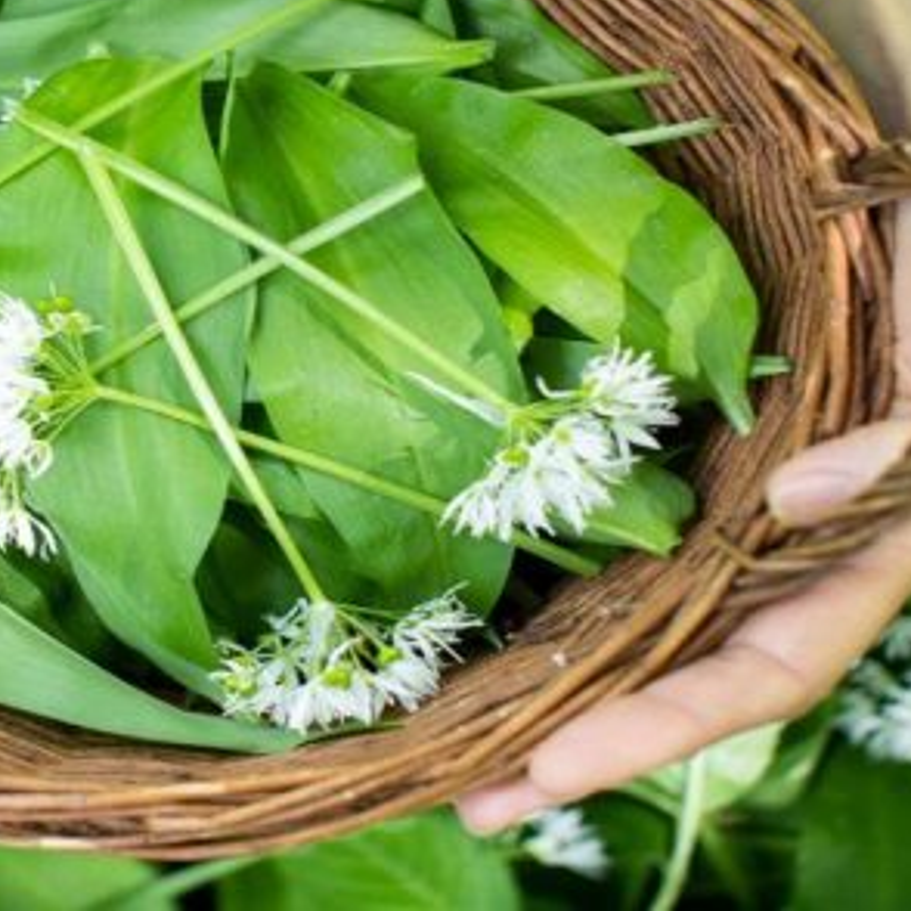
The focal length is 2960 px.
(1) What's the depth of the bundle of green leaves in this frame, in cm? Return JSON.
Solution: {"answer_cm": 68.8}
